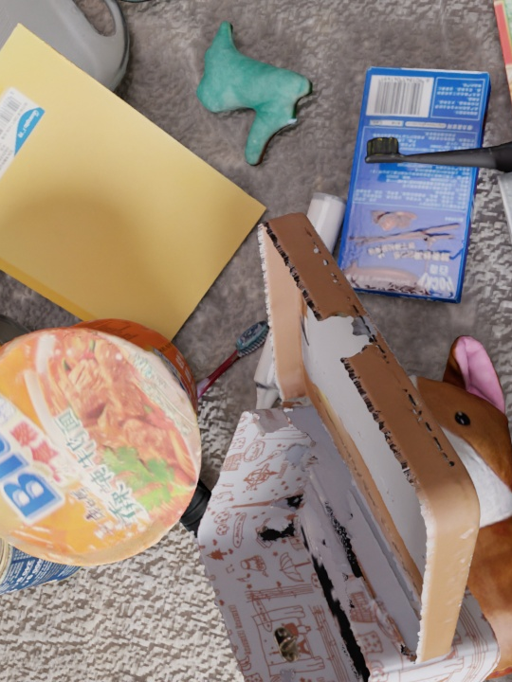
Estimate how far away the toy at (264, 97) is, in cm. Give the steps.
Edges: (204, 55), (296, 121)
True size ≈ 8.3 cm
Size in pixels = √((296 - 204)² + (121 - 55)²) = 113 px
Focal length ≈ 870 px
Depth = focal length × true size / size in pixels = 870 × 8.3 / 113 = 63.9 cm
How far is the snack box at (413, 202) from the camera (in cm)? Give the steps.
Edges: (431, 69), (398, 296)
True size ≈ 15.8 cm
Size in pixels = √((431 - 398)² + (296 - 69)²) = 229 px
Depth = focal length × true size / size in pixels = 870 × 15.8 / 229 = 60.0 cm
